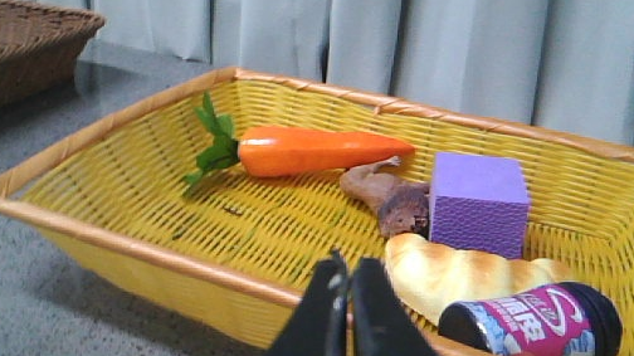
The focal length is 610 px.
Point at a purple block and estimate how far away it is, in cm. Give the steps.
Location: (478, 191)
Endpoints: (430, 198), (529, 210)
Apparent size = √((529 - 430)² + (210 - 198)²) = 100 px
True size ≈ 6.2 cm
Distance from the camera = focal length × true size / apparent size = 610 × 6.2 / 100 = 37.8 cm
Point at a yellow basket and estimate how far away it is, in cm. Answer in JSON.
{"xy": [227, 254], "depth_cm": 40.5}
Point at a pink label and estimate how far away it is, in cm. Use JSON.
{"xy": [540, 328], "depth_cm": 29.4}
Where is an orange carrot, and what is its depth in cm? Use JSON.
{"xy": [266, 150], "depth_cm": 48.1}
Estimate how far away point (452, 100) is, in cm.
69.1
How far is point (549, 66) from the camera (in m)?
0.669
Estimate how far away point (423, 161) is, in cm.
50.8
